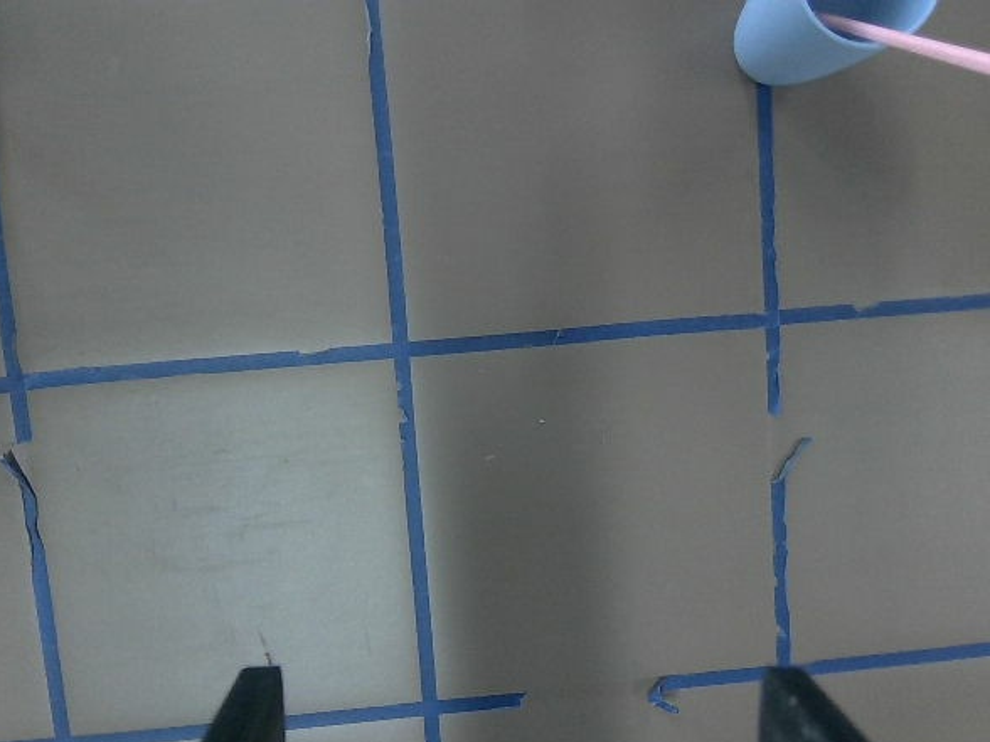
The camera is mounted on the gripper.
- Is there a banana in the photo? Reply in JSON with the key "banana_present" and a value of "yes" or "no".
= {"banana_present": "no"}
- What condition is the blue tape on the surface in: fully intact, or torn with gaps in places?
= Torn with gaps in places
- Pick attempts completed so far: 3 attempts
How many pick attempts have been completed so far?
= 3 attempts
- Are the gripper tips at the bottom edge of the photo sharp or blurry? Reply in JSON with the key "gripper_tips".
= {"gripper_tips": "blurry"}
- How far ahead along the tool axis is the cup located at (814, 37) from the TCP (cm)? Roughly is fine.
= 26
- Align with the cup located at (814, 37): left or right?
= right
